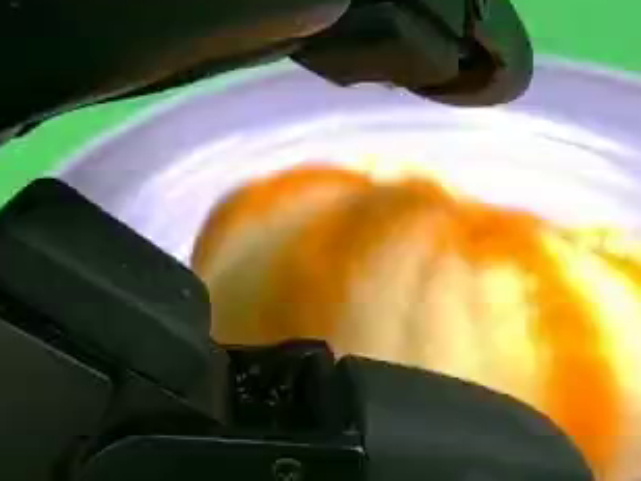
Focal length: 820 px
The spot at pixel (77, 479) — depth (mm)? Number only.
85
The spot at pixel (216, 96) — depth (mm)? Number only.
245
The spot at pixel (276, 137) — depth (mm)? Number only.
247
